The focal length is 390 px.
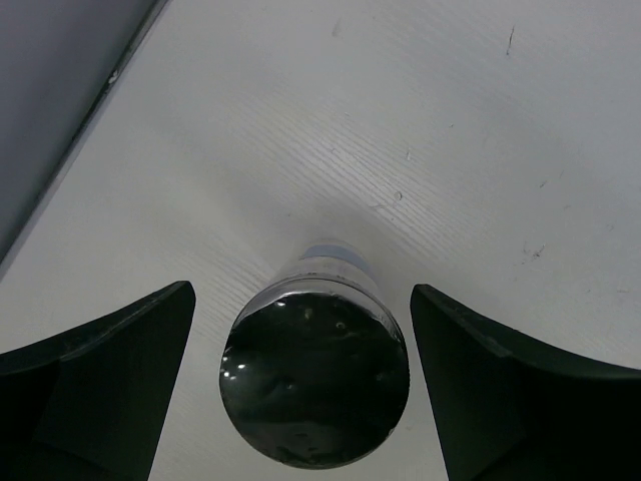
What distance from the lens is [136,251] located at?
270 millimetres

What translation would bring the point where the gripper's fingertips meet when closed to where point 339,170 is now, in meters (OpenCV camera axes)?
(0.020, -0.067, 0.109)

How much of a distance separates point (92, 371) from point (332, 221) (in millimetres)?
192

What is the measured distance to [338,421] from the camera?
0.114 m

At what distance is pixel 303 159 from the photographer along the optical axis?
0.259m

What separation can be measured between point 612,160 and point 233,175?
24.6 centimetres

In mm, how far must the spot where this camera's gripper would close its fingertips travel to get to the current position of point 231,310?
134

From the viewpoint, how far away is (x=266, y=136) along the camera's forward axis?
0.850 feet

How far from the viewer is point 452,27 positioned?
0.812 ft

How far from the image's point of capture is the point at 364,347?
113 millimetres

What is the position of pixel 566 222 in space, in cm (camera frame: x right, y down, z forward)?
(16.3, -1.6, 25.3)

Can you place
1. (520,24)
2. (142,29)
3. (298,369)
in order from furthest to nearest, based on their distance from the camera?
(142,29), (520,24), (298,369)

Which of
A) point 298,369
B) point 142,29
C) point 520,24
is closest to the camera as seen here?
point 298,369

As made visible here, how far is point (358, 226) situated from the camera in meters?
0.261

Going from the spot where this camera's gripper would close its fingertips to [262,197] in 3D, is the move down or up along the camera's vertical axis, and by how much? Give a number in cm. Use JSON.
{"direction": "up", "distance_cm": 5.0}

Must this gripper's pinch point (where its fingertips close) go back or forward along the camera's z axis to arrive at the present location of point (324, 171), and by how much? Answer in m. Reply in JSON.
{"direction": "forward", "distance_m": 0.109}

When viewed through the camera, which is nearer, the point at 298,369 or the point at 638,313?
the point at 298,369

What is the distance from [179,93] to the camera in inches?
10.23

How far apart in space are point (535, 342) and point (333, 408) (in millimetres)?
58

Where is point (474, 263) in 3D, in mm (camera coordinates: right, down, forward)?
(104, 11, 259)

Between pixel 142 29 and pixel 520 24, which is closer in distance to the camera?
pixel 520 24

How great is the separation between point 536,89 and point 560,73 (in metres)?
0.018

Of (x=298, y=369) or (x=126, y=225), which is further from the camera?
(x=126, y=225)

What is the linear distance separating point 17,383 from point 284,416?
0.234ft

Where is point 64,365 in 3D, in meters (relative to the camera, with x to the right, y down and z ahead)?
(-0.048, 0.023, 0.074)

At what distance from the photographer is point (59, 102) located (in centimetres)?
27.4

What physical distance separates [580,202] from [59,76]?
359 millimetres
